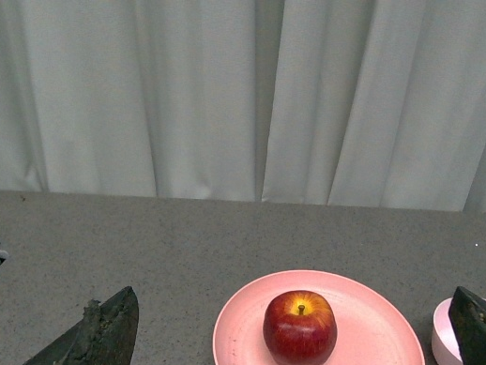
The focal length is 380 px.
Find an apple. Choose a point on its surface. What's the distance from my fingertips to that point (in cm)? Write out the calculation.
Where the fingertips would meet: pixel (293, 298), depth ≈ 10.2 cm
Apple: pixel (298, 326), depth ≈ 36.8 cm
Forward = object depth - fingertip depth = 36.8 - 10.2 = 26.6 cm
Right of the fingertips ≈ 3.2 cm
Down from the fingertips ≈ 7.5 cm
Straight-line distance = √(forward² + right² + down²) = √(26.6² + 3.2² + 7.5²) = 27.8 cm
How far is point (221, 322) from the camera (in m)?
0.426
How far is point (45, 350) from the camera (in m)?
0.073
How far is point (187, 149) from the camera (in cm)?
67.3
